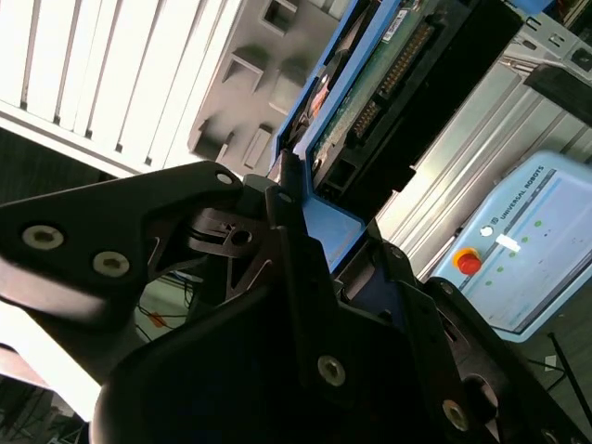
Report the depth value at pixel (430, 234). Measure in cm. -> Maybe 54.0 centimetres.
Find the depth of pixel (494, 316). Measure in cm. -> I'd estimate 58.4 centimetres.
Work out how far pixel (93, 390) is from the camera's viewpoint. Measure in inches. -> The camera is 2.4 inches from pixel (93, 390).
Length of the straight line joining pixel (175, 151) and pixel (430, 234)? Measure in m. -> ~0.376 metres
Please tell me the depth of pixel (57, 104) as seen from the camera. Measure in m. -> Roughly 0.447 metres from the viewpoint.
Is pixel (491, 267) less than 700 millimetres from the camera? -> yes
